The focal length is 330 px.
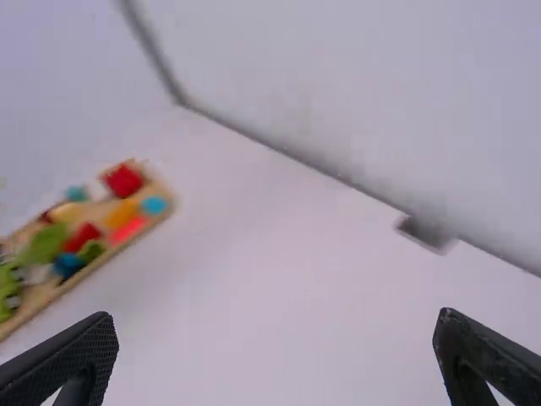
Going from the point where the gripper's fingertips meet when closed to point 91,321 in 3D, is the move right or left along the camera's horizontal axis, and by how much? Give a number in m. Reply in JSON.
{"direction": "left", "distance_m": 0.047}

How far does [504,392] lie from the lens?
0.07m

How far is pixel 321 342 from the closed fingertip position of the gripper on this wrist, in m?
0.28

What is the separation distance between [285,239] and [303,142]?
169mm

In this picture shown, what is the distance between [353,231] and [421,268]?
3.72 inches

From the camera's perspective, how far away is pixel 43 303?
1.636 ft

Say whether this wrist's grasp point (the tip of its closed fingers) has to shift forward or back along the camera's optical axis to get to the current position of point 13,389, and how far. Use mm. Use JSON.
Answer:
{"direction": "back", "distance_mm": 35}

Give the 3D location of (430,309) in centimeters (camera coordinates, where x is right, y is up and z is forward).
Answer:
(16.3, -10.5, 33.8)

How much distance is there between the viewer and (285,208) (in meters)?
0.49

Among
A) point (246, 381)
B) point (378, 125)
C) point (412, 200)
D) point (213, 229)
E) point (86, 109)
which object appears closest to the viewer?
point (246, 381)

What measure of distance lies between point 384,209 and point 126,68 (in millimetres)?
714

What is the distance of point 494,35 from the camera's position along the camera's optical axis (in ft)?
0.80

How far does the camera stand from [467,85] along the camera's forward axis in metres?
0.28

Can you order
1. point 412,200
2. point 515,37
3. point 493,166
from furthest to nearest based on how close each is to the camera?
point 412,200, point 493,166, point 515,37

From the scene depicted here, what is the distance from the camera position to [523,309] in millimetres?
313

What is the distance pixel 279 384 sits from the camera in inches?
13.01

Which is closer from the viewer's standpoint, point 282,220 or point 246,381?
point 246,381

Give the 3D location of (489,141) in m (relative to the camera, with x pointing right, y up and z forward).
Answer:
(0.198, 0.059, 0.298)

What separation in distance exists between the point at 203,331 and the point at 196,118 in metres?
0.52

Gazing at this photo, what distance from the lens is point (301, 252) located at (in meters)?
0.43

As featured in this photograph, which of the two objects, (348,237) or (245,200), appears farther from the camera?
(245,200)

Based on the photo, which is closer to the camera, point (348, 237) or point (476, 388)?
point (476, 388)

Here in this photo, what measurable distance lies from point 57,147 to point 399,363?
0.83m

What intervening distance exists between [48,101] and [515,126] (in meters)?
0.85

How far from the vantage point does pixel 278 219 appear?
48.3 cm

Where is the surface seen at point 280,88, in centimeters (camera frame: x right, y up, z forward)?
(1.3, 17.3, 48.3)

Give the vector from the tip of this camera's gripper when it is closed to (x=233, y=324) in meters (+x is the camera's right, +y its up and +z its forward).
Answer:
(-0.045, -0.103, 0.295)
